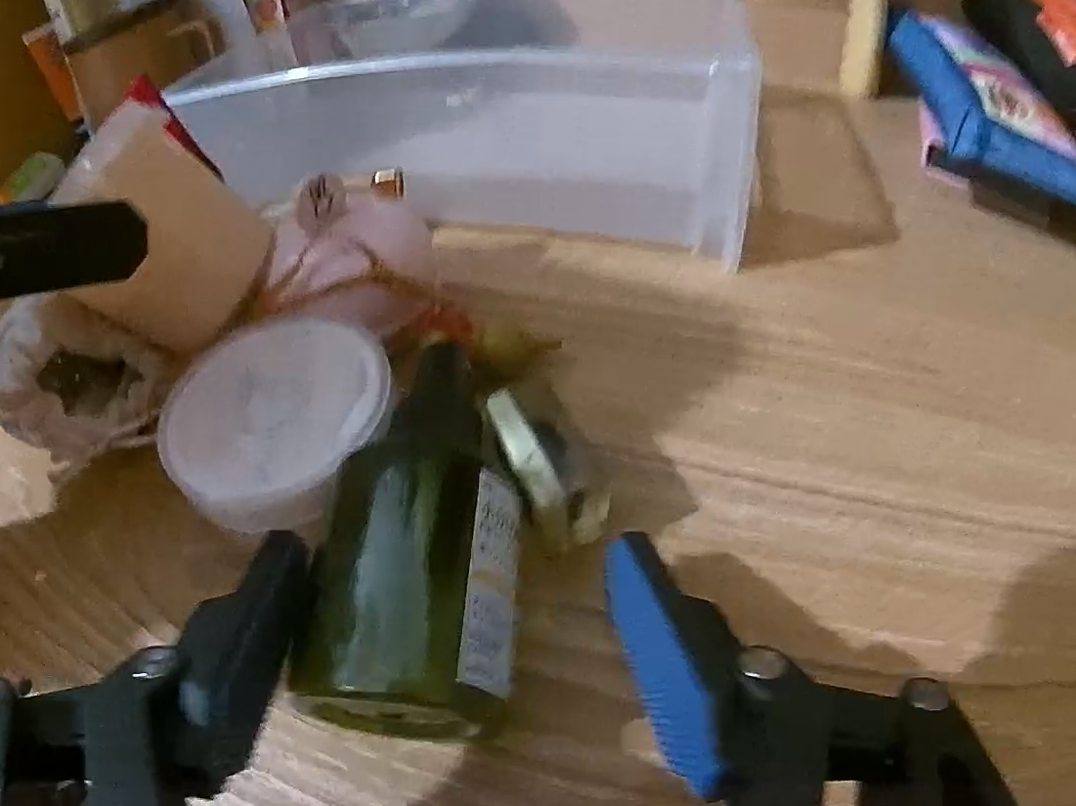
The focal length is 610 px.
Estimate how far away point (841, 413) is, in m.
0.149
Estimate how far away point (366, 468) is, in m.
0.114
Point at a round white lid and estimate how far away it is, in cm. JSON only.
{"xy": [265, 418], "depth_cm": 14.5}
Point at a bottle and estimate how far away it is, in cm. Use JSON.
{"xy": [406, 643], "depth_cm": 9.0}
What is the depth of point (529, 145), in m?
0.197
